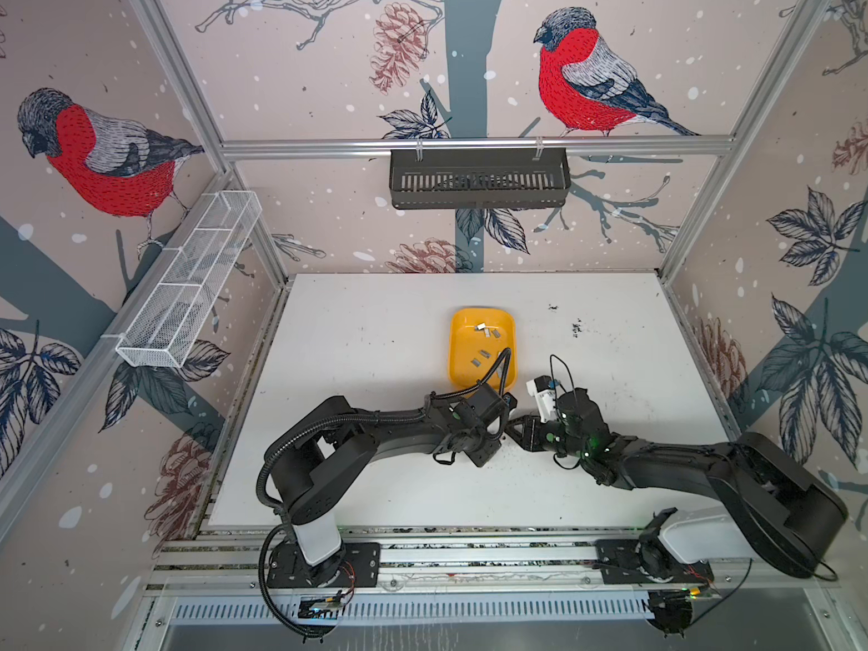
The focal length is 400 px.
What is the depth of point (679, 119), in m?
0.920
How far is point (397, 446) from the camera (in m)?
0.550
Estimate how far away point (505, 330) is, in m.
1.076
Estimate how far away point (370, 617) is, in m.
0.708
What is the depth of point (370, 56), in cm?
83.2
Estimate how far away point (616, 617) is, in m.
0.704
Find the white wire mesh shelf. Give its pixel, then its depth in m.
(189, 274), 0.806 m
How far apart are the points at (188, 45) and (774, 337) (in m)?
1.315
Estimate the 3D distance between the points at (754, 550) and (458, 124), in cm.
92.0
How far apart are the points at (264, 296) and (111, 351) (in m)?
0.586
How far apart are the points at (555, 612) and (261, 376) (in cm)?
82.0
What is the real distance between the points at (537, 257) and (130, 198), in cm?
97.6
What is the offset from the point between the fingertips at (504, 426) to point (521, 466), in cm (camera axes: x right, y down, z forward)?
3.7, 8.7, -0.1
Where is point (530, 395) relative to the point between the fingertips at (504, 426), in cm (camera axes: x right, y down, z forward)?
4.7, -7.6, -4.1
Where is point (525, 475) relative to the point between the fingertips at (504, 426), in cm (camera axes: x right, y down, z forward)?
4.4, 10.2, -1.0
